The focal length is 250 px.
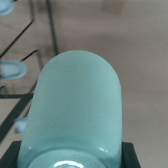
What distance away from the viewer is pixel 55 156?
0.413 ft

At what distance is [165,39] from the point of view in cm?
36.9

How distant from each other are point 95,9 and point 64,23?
0.05 m

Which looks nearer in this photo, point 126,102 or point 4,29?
point 4,29

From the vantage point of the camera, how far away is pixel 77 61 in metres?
0.18

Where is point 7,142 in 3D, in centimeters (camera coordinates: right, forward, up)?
(-15.5, 51.4, -11.8)

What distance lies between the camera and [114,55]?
39.3cm

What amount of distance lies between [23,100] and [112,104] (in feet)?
0.90

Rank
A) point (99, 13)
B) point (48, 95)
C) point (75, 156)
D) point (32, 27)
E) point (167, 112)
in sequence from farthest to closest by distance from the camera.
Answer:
1. point (167, 112)
2. point (32, 27)
3. point (99, 13)
4. point (48, 95)
5. point (75, 156)

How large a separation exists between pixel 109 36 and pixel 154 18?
0.07 meters

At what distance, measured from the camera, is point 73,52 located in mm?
189

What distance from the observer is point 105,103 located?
152mm

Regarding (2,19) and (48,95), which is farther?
(2,19)

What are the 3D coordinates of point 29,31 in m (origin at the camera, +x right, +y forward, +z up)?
(-0.088, 0.394, 0.084)

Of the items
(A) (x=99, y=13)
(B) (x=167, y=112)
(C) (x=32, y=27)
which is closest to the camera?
(A) (x=99, y=13)

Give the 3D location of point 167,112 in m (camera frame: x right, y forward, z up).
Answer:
(0.144, 0.426, -0.048)

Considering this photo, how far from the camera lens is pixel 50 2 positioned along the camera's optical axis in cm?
36.7

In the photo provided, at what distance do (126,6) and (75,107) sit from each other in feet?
0.84

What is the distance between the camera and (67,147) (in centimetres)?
12.4

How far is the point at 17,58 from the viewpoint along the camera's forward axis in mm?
419

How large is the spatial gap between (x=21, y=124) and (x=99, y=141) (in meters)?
0.20

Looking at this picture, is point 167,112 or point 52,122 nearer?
point 52,122
